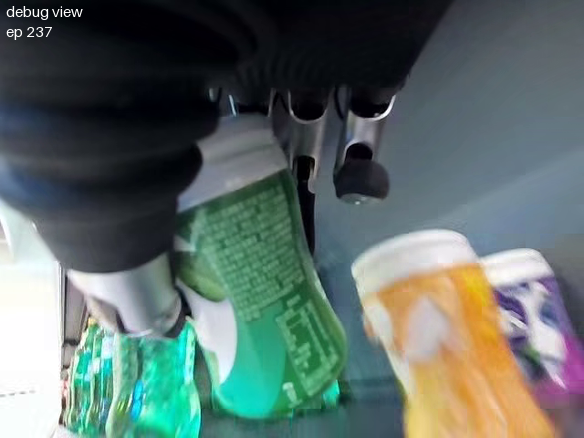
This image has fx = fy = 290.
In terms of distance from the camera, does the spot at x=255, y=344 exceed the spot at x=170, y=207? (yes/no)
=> Yes
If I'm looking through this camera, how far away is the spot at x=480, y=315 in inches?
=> 5.9 in from the camera.
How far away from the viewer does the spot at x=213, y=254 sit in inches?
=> 3.4 in, roughly.
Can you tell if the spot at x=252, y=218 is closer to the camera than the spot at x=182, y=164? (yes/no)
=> No
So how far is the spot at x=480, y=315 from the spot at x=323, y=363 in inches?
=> Around 4.0 in, point to point.
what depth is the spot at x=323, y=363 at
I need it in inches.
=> Maybe 4.0 in.
